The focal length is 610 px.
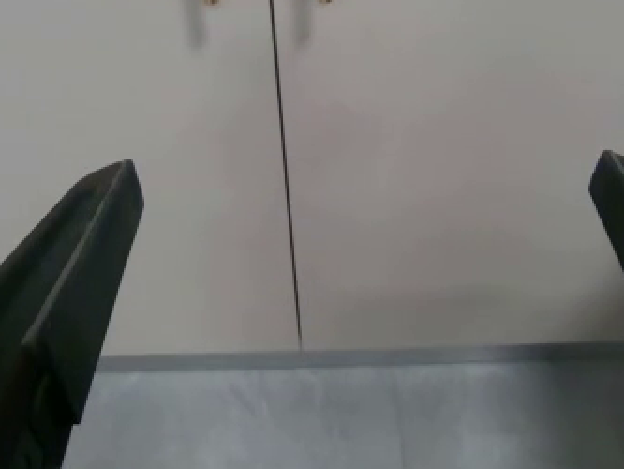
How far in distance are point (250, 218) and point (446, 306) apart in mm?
271

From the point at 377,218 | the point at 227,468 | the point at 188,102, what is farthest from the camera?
the point at 227,468

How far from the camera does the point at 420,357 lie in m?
0.891

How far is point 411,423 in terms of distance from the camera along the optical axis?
0.839 metres

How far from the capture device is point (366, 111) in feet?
1.723

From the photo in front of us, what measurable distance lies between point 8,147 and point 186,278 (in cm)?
22.8

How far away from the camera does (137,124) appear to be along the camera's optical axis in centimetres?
52.9

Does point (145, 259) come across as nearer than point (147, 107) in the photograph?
No

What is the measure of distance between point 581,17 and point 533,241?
10.13 inches

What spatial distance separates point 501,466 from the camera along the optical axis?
31.37 inches

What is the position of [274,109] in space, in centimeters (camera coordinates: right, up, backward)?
(-3.3, 10.8, -52.2)

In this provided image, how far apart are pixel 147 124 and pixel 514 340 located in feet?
1.748

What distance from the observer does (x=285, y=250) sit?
0.652 m

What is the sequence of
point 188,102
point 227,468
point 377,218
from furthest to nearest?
point 227,468 > point 377,218 > point 188,102

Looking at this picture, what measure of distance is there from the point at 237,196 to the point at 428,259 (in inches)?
8.81

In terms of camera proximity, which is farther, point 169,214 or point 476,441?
point 476,441

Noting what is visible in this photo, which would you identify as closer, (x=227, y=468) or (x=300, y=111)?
(x=300, y=111)

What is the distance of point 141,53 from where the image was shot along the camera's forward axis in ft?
1.575

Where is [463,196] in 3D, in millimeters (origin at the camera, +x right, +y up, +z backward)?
(149, 39, -600)

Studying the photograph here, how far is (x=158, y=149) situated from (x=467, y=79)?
0.278 meters

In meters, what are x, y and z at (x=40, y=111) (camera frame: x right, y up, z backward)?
(-0.232, 0.105, -0.517)

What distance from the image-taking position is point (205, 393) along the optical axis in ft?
2.893

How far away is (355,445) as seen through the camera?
2.706 feet
